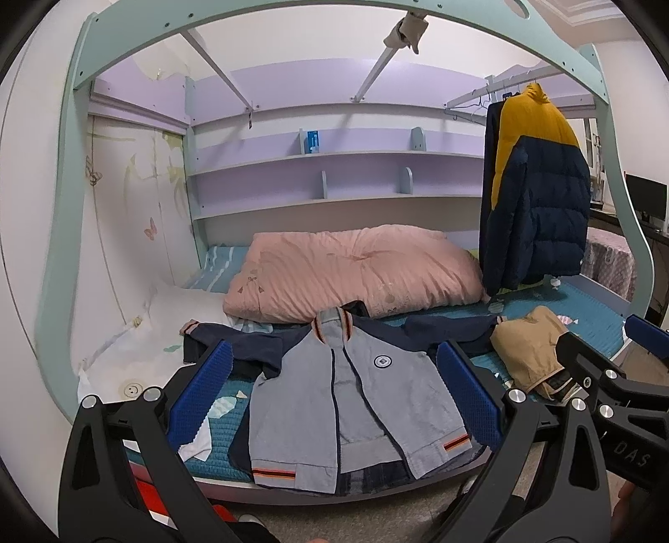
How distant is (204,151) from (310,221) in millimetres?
726

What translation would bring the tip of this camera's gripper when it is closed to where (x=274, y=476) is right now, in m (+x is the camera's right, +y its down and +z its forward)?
(-0.115, 0.360, 0.231)

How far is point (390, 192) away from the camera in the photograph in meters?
1.352

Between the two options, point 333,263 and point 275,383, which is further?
point 333,263

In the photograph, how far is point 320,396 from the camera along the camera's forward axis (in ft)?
1.866

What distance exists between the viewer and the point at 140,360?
536 millimetres

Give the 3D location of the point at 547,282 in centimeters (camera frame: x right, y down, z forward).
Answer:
(109.7, 7.0, 99.5)

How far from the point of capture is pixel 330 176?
4.239ft

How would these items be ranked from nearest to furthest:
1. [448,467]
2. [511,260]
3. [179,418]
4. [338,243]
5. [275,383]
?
[179,418], [448,467], [275,383], [511,260], [338,243]

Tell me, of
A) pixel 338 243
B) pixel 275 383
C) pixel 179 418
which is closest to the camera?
pixel 179 418

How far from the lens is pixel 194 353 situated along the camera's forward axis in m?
0.627

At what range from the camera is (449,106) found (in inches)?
46.40

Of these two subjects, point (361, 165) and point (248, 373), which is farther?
point (361, 165)

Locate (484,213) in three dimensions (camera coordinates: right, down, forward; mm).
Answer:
(575, -215, 855)

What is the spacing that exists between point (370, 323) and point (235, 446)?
56.8 cm

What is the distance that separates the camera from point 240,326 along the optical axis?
2.835 feet

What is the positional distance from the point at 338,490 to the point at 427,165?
1.481 m

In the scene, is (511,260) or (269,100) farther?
(269,100)

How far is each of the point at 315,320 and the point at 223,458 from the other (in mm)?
513

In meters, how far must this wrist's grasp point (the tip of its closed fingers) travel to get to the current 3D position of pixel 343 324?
0.684

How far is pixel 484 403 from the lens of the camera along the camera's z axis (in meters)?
0.068

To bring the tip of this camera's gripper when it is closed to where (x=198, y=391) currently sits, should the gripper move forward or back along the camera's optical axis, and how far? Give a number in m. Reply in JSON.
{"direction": "back", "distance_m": 0.052}

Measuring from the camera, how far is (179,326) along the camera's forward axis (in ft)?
2.380

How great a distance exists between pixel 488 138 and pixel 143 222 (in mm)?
1352

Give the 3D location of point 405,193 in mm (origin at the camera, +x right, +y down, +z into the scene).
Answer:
(376, -405, 1297)

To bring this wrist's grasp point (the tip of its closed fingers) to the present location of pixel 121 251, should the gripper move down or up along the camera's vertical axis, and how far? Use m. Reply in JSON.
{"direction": "up", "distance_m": 0.096}

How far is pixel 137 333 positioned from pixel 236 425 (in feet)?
1.571
